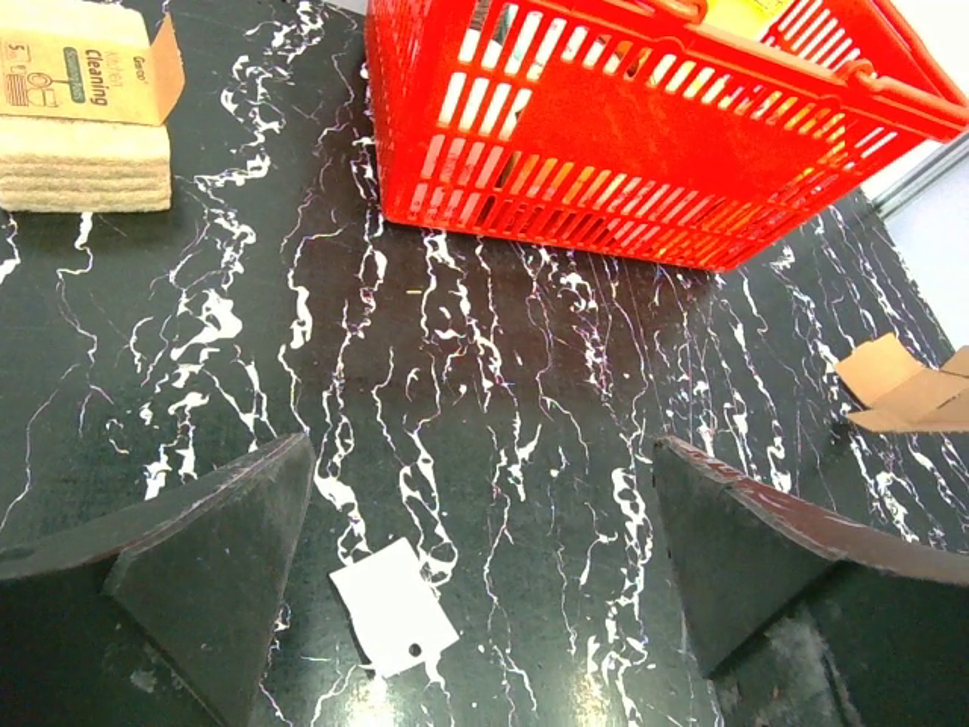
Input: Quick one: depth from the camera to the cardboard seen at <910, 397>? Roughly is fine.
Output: Depth: 58 cm.
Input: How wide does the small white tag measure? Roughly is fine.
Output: Just about 5 cm.
